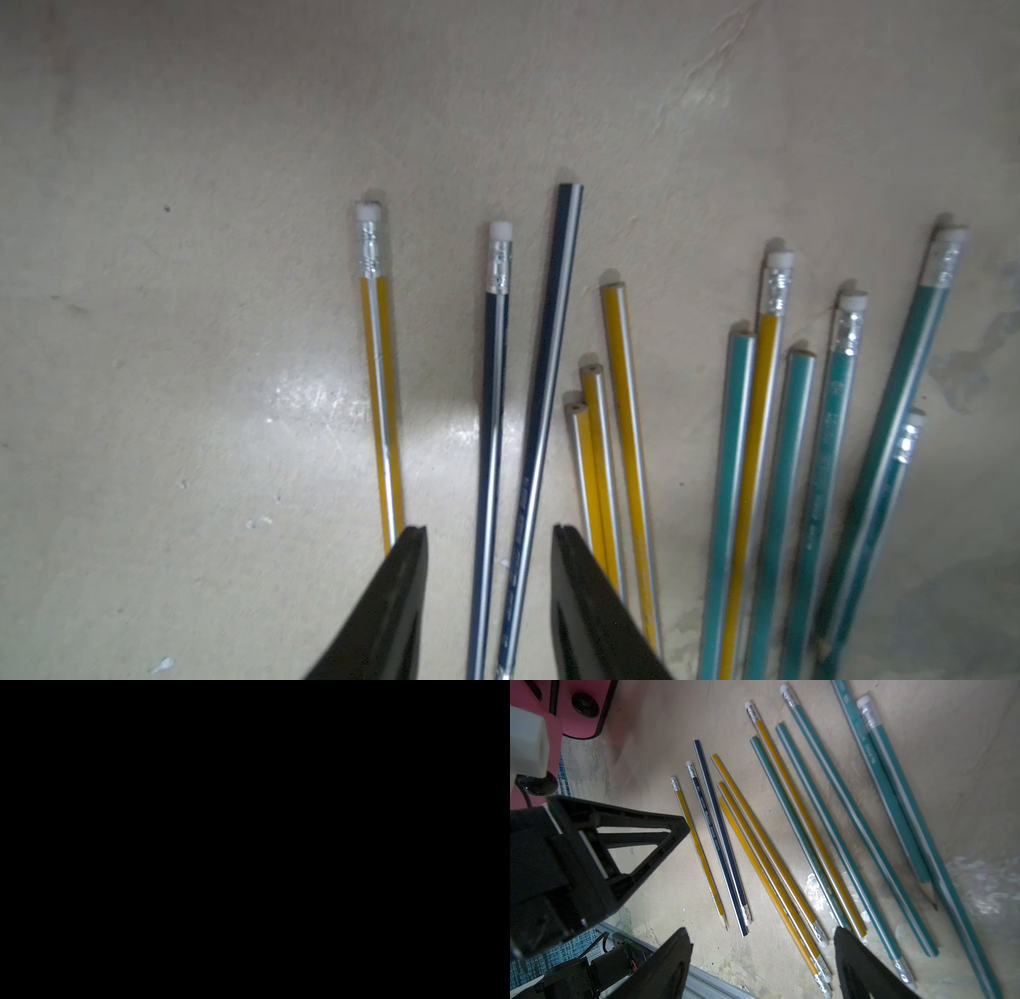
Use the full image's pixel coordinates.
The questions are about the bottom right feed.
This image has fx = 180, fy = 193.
In its own frame, the gripper should go toward the teal pencils seen at (x=830, y=824) by 5 cm right and 4 cm up.
The Euclidean distance from the gripper fingertips to the yellow pencils seen at (x=759, y=854) is 8 cm.
Measured from the camera, the teal pencils seen at (x=830, y=824) are 13 cm away.
